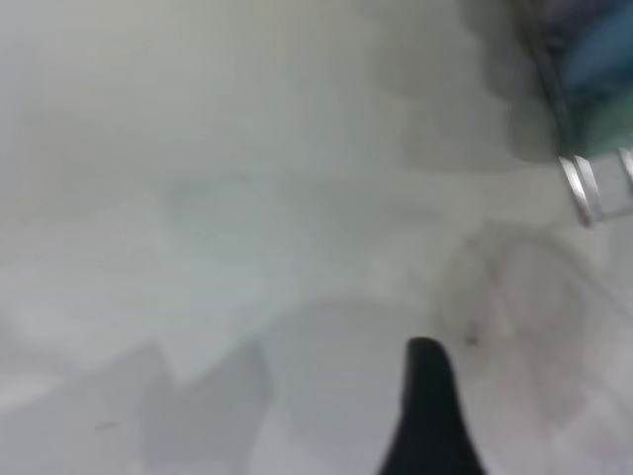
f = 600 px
Prompt: nearer the camera? the point at [307, 338] or the rack at [583, 188]
Response: point at [307, 338]

Prompt: Looking at this photo, what's the depth of the point at [321, 275], in m? Number only.
Response: 0.244

Prompt: Please verify whether the lens is less than 0.14 m from the point at [311, 369].
Response: No

